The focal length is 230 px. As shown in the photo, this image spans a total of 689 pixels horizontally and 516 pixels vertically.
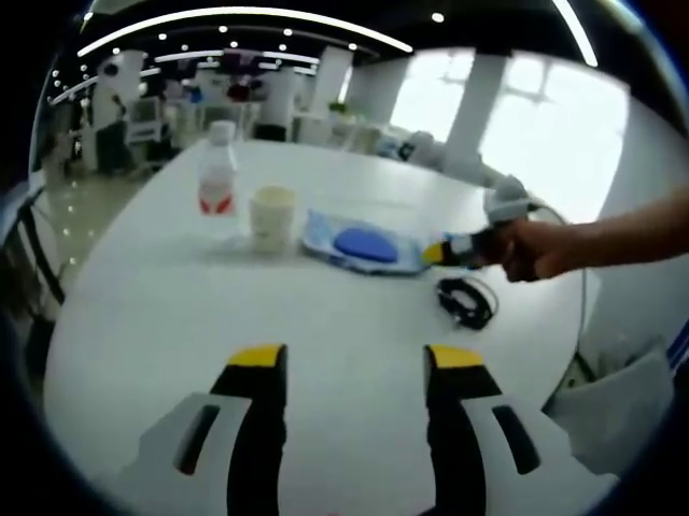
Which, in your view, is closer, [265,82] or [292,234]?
[292,234]

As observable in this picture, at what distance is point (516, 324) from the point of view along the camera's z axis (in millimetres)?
323

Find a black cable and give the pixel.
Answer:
(466,300)

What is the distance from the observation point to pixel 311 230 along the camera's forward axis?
1.163 ft

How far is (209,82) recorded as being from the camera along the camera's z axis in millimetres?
1882

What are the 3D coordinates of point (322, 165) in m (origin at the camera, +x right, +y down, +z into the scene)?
(-0.105, -0.300, 0.735)

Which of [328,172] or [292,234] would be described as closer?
[292,234]

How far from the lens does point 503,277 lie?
1.461 feet

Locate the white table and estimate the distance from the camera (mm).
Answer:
[162,312], 179 mm

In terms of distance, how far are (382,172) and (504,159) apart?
7.232 ft

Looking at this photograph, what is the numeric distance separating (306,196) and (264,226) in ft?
0.768

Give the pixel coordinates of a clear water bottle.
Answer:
(219, 172)

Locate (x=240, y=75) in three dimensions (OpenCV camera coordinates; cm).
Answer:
(-145.1, -228.2, 200.6)

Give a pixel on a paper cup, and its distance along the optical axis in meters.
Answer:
(272, 217), 0.274 meters

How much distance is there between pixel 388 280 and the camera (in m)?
0.335

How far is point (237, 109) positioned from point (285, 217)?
2038 mm

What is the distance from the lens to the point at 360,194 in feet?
1.938

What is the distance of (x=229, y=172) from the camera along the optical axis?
23.1 cm

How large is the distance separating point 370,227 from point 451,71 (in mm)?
3825

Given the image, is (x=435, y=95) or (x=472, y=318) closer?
(x=472, y=318)

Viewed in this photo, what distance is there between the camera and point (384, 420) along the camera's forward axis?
16.6 cm
